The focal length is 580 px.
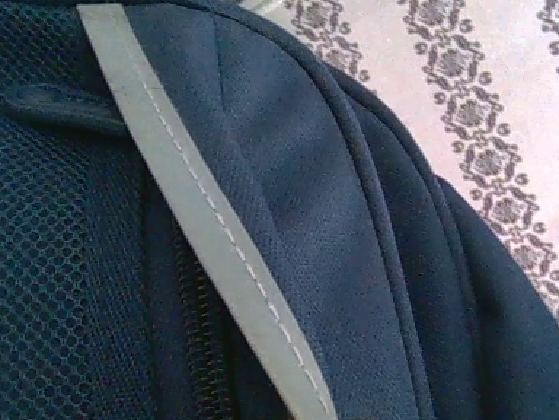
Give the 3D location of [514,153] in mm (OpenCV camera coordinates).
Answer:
(263, -63, 621)

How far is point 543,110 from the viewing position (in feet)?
1.947

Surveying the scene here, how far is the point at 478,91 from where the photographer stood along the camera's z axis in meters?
0.626

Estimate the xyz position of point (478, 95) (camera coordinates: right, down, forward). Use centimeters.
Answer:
(22.2, -12.7, 62.7)

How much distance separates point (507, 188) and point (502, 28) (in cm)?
17.4

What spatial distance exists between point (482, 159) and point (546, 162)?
7.0 centimetres

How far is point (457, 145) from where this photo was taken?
2.141ft

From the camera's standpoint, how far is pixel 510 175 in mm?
629

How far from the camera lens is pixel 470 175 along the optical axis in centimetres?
65.3

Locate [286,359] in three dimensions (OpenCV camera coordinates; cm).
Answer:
(0.1, 2.1, 7.9)

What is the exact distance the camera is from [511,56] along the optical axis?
0.597 meters

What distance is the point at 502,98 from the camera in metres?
0.613

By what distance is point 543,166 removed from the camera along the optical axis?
0.607 metres

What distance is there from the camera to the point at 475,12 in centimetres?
60.8
